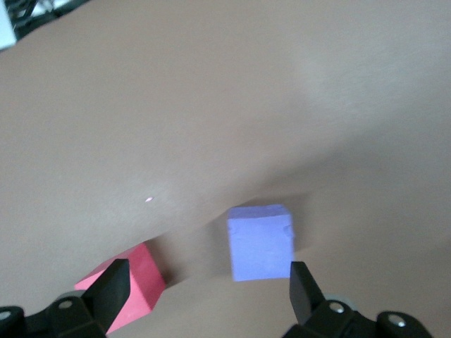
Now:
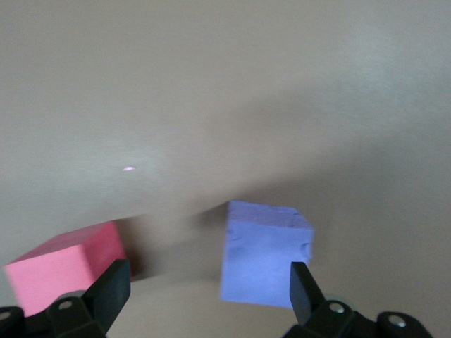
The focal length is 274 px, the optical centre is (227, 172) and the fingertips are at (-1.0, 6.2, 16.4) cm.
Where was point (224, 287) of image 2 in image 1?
[235, 271]
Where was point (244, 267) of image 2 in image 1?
[246, 252]
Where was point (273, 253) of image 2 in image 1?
[264, 237]
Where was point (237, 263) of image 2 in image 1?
[240, 250]
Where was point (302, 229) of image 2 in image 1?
[283, 215]
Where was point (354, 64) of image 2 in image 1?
[300, 87]
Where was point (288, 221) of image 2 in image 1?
[273, 212]
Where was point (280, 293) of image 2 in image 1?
[277, 269]
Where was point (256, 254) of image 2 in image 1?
[252, 241]
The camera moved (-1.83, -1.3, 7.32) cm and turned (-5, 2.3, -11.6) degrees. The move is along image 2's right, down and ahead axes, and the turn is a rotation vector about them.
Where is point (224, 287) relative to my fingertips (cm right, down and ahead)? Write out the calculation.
In image 1: (235, 271)
Lens distortion: small
Without the rotation = (235, 271) rotated by (5, -2.3, 11.6) degrees = (207, 243)
Parallax in y = 243 - 287 = -44 px
Pixels from centre = 243 - 172 = 71 px
Depth = (focal length * move down - pixels from centre * move ahead) / parallax = (274 * (-1.3) - 71 * 7.32) / (-44) = (-356.2 - 519.72) / (-44) = -875.92 / (-44) = 19.9 cm
Right of the camera = (x - centre x) * depth / focal length = (224 - 227) * 19.9 / 274 = -0.2 cm
Down from the camera = (y - centre y) * depth / focal length = (287 - 172) * 19.9 / 274 = 8.4 cm
From the fingertips = (right, down, depth) - fingertips = (-0.2, 8.4, 19.9) - (-1.0, 6.2, 16.4) = (0.8, 2.2, 3.5) cm
Between the fingers? no
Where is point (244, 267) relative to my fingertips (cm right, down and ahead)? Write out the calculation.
In image 1: (246, 252)
Lens distortion: small
Without the rotation = (246, 252) rotated by (5, -2.3, 11.6) degrees = (221, 228)
Parallax in y = 228 - 267 = -39 px
Pixels from centre = 228 - 172 = 56 px
Depth = (focal length * move down - pixels from centre * move ahead) / parallax = (274 * (-1.3) - 56 * 7.32) / (-39) = (-356.2 - 409.92) / (-39) = -766.12 / (-39) = 19.6 cm
Right of the camera = (x - centre x) * depth / focal length = (244 - 227) * 19.6 / 274 = 1.2 cm
Down from the camera = (y - centre y) * depth / focal length = (267 - 172) * 19.6 / 274 = 6.8 cm
From the fingertips = (right, down, depth) - fingertips = (1.2, 6.8, 19.6) - (-1.0, 6.2, 16.4) = (2.2, 0.6, 3.2) cm
Between the fingers? no
